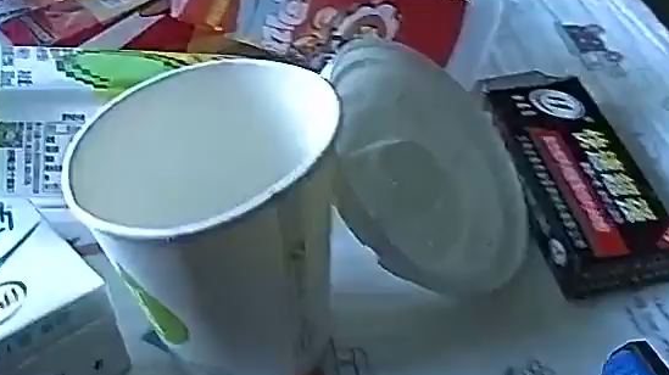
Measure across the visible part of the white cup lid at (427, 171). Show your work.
True size ≈ 8.0 cm
Edges: (418, 53), (438, 291)
Size in pixels = √((438 - 418)² + (291 - 53)²) = 239 px
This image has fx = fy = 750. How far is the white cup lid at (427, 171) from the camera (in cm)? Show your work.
Distance = focal length · true size / size in pixels = 750 · 8.0 / 239 = 25.1 cm
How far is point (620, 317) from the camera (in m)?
0.228
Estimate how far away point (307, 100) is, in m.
0.202
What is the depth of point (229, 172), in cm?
21.7
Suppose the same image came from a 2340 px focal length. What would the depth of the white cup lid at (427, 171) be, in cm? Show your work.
Distance = focal length · true size / size in pixels = 2340 · 8.0 / 239 = 78.3 cm
